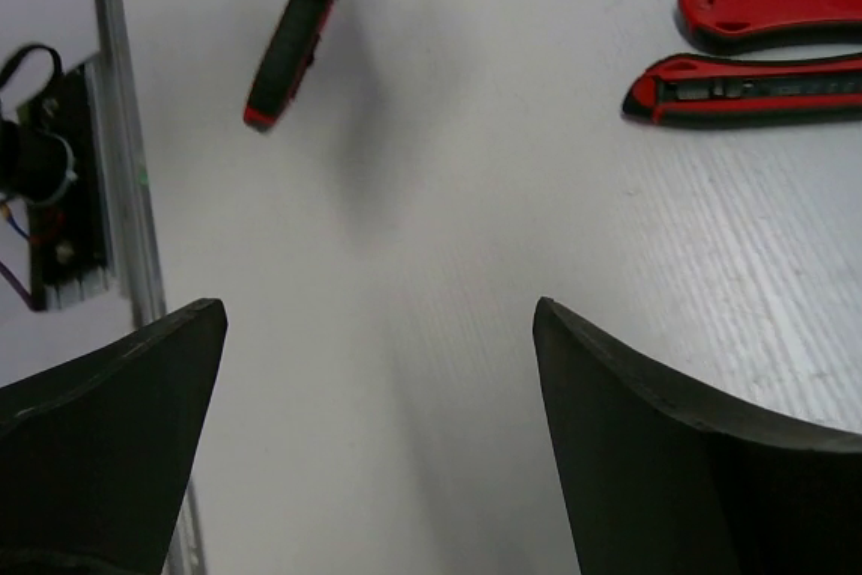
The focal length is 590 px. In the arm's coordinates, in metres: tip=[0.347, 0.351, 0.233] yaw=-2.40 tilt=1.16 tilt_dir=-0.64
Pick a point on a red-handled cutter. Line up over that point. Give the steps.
Red-handled cutter: pixel (742, 14)
Where the gripper would land: (540, 359)
Gap right in the image: about 0.122 m
Gap up in the image: about 0.176 m
Image right, in the arm's axes = (cos(yaw), sin(yaw)) = (cos(-2.40), sin(-2.40)) = (-0.737, -0.675)
Image up, in the arm's axes = (-sin(yaw), cos(yaw)) = (0.675, -0.737)
Move = gap right * image right + gap up * image up = 0.122 * (-0.737, -0.675) + 0.176 * (0.675, -0.737) = (0.029, -0.212) m
Goal = tip + move = (0.347, 0.351) + (0.029, -0.212) = (0.376, 0.139) m
Distance to move = sqrt(0.029^2 + (-0.212)^2) = 0.214 m
Lined up already (within 0.02 m)? 0.214 >= 0.02, so no
